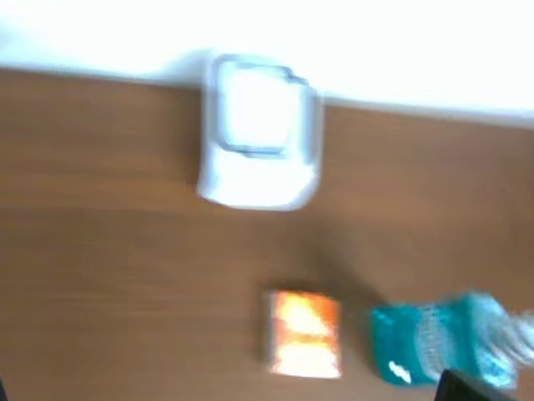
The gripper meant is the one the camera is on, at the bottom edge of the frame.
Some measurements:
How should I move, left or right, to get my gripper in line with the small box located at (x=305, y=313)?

Right

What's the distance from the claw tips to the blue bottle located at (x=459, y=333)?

30.2 centimetres

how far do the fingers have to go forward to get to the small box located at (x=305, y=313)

26.4 centimetres

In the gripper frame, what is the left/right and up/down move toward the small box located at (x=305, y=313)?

Right 7.5 centimetres, down 16.5 centimetres

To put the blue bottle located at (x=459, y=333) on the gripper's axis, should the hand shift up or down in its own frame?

Down

